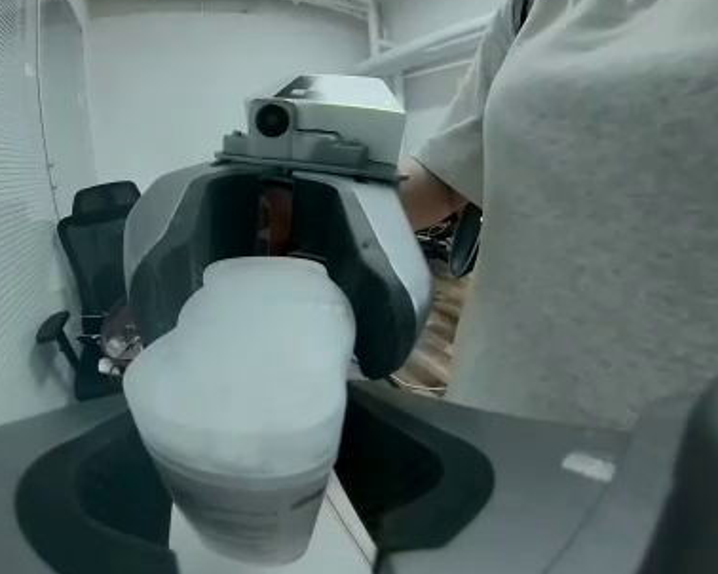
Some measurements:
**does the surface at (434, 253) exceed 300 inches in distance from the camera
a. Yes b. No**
b

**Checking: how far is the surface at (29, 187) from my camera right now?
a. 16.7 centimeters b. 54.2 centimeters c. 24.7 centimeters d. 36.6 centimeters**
b

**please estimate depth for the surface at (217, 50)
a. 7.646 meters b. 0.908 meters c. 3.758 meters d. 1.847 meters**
d

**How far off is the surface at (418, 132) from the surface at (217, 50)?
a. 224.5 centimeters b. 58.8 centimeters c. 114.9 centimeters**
a

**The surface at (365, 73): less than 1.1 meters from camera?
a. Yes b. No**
b

